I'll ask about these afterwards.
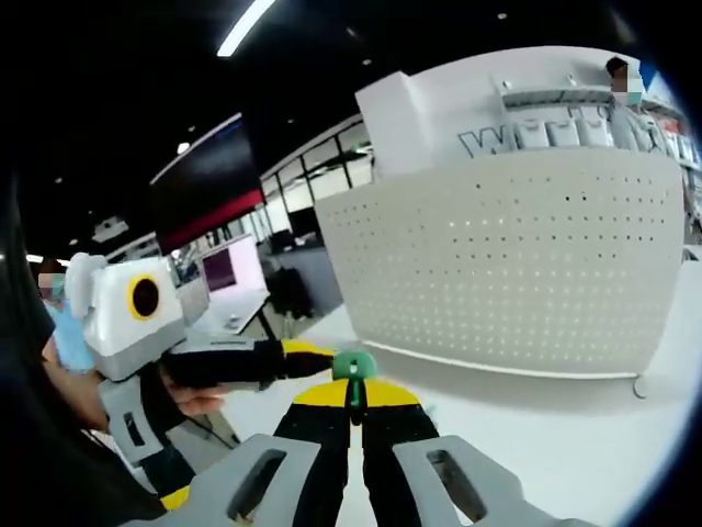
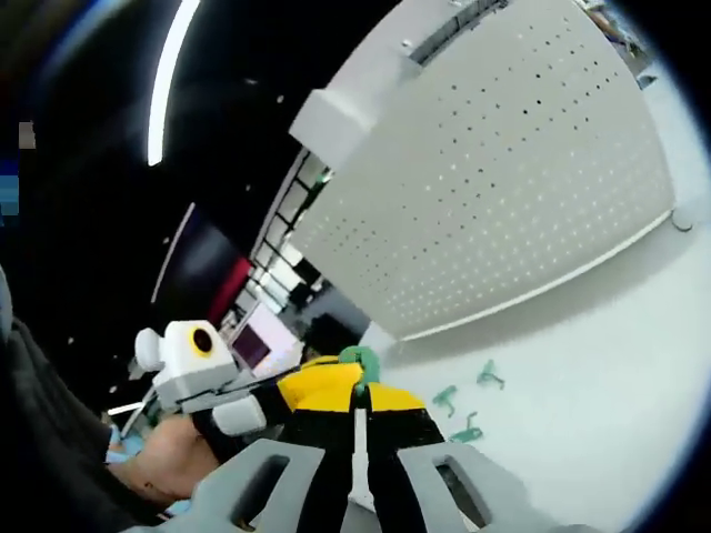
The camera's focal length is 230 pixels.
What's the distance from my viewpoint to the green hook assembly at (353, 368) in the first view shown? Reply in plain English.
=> Somewhere near 12.0 cm.
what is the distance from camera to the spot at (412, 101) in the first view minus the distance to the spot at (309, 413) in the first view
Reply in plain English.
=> Estimated 201.0 cm.
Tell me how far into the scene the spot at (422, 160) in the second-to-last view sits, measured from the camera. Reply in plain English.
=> About 234.7 cm.
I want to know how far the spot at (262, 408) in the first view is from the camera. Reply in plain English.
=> That's 42.5 cm.
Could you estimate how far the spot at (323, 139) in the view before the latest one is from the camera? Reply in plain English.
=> I'd estimate 382.2 cm.
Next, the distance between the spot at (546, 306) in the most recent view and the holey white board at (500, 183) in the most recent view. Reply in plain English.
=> 20.6 cm
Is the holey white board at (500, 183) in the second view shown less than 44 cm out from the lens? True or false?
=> True
